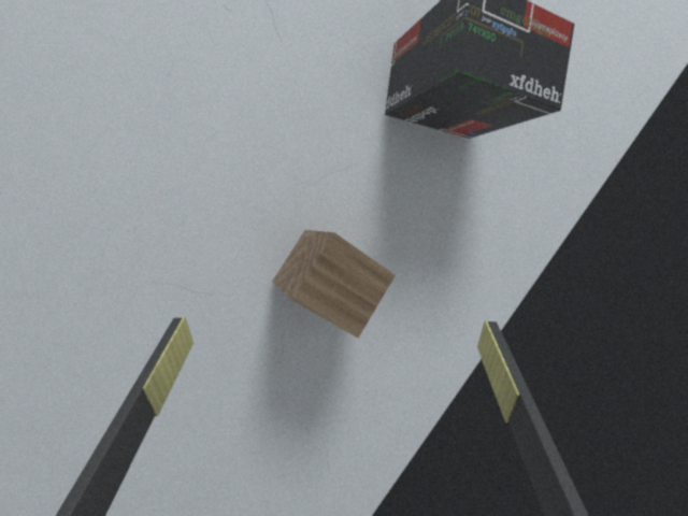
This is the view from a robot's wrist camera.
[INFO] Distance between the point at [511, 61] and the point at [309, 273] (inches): 6.9 inches
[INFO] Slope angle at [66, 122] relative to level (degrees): 0 deg
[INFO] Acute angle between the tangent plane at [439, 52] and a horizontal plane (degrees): 90 deg
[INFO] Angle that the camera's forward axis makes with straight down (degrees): 22 deg
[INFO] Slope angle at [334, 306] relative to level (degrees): 0 deg
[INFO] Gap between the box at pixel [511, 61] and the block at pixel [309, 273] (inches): 4.4 inches
